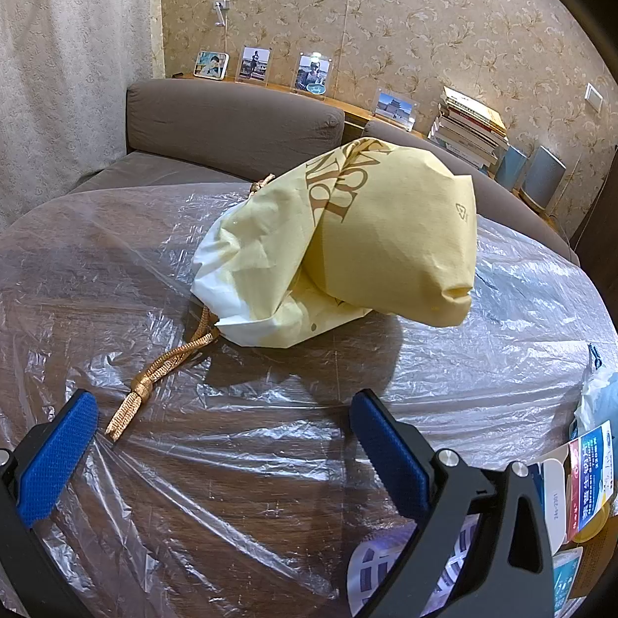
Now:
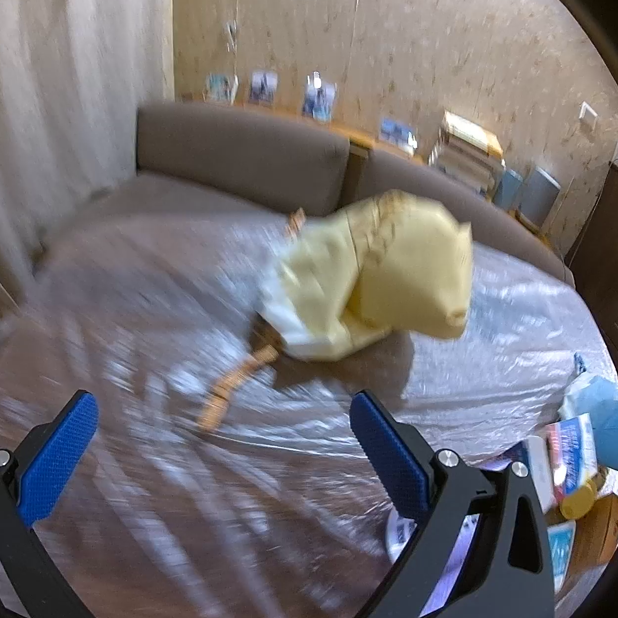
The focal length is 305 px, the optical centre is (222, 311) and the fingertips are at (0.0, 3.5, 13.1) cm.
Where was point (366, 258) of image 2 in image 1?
[325, 212]
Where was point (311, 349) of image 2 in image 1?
[252, 334]
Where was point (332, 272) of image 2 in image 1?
[280, 232]
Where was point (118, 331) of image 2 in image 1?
[44, 316]
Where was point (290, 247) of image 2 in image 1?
[237, 207]
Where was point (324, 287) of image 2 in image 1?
[270, 251]
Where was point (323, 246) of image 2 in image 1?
[270, 199]
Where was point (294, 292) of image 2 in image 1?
[232, 261]
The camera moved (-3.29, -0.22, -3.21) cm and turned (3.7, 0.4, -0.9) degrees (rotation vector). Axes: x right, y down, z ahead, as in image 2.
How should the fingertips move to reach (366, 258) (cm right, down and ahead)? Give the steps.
Same point in image 1: (325, 212)
Lens distortion: too large to triangulate
Estimated depth ≈ 13.7 cm
Right of the camera ≈ 7.1 cm
Down from the camera ≈ -2.6 cm
Offset = (right, down, depth) − fingertips = (7.1, -2.6, 13.7) − (0.0, 3.5, 13.1) = (7.1, -6.1, 0.6) cm
Between the fingers? no
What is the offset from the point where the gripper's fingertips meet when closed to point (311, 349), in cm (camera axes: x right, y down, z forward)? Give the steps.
Same point in image 1: (252, 334)
Lens distortion: small
With the camera's turn undone = (252, 334) rotated by (-3.7, -0.4, 0.9) degrees = (250, 354)
Parallax in x = 250 − 311 = -61 px
Pixels from centre = 250 − 222 = 28 px
Depth = (focal length × move right − pixels from centre × move ahead) ÷ parallax = (305 × (-3.29) − 28 × (-3.21)) ÷ (-61) = (-1003.45 − (-89.88)) ÷ (-61) = -913.57 ÷ (-61) = 15.0 cm
Right of the camera ≈ 4.5 cm
Down from the camera ≈ 1.9 cm
Offset = (right, down, depth) − fingertips = (4.5, 1.9, 15.0) − (0.0, 3.5, 13.1) = (4.5, -1.6, 1.9) cm
Between the fingers? no
